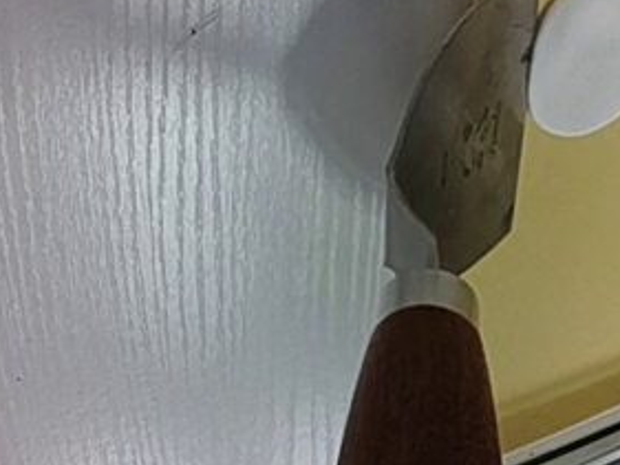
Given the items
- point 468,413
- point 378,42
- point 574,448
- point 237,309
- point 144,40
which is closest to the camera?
point 468,413

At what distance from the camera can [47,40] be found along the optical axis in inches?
6.25

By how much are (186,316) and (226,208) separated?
0.036 metres

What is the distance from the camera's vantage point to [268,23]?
0.177 meters

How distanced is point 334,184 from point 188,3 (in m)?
0.068

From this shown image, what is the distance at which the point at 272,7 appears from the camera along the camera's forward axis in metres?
0.175

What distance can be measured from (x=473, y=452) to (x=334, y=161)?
0.120 meters

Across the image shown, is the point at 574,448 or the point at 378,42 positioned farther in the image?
the point at 574,448

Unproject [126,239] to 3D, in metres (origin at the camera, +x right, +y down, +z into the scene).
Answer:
(-0.048, 0.002, 0.193)

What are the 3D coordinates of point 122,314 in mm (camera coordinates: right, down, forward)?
(-52, 22, 204)

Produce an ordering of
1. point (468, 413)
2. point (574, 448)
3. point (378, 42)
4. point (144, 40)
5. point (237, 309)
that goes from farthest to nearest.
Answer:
point (574, 448), point (237, 309), point (378, 42), point (144, 40), point (468, 413)

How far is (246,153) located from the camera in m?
0.194

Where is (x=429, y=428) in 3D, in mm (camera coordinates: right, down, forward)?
(16, 27, 99)

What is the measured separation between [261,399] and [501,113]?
125 mm

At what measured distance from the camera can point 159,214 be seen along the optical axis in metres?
0.193

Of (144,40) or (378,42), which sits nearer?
(144,40)

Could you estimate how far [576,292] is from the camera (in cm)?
27.8

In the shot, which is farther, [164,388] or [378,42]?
[164,388]

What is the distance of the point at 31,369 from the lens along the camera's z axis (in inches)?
7.93

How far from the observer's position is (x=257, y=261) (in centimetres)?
21.3

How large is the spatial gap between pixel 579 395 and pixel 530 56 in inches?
7.00

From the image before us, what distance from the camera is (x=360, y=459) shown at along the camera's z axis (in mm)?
99

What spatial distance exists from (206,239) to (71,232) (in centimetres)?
3.7
